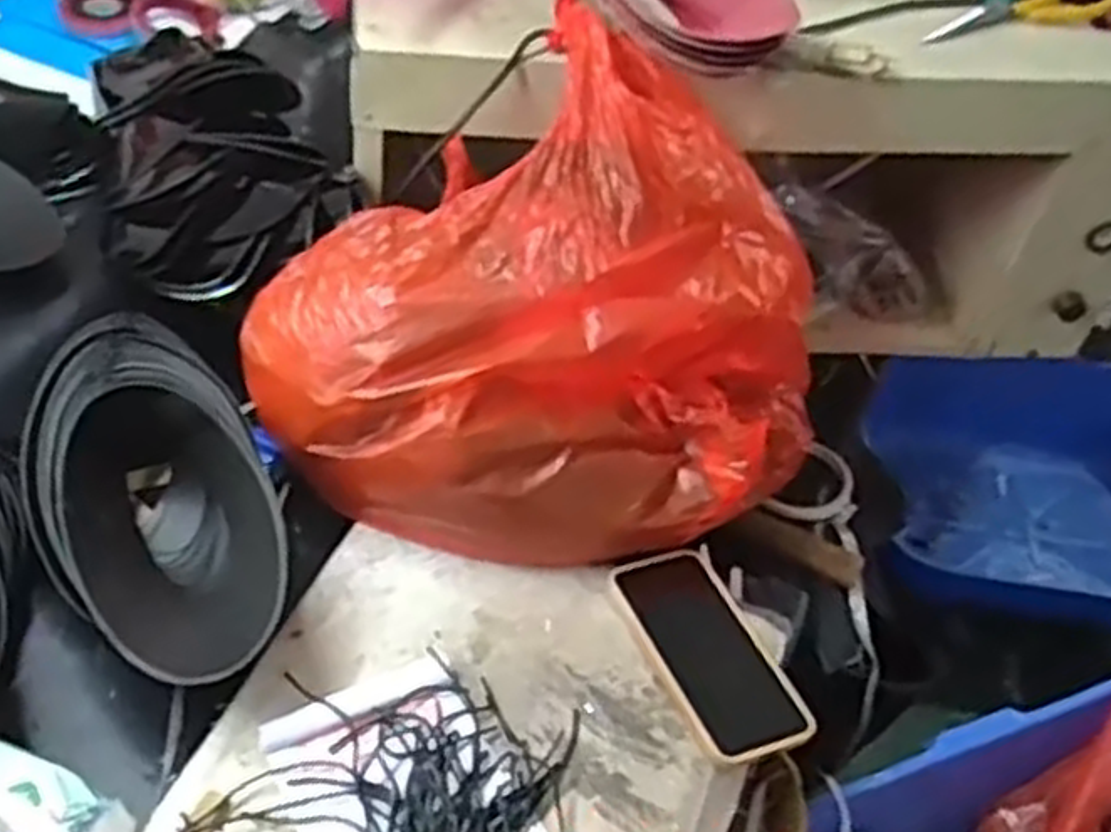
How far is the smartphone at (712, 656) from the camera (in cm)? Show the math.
Edges: (641, 559), (772, 755)
Physical size parallel to the image plane ~ 16.1 cm
Apparent size = sqrt((772 - 641)**2 + (755 - 559)**2) = 236 px
Focal length ~ 1150 px
Distance from the camera = focal length * physical size / apparent size = 1150 * 16.1 / 236 = 78.5 cm
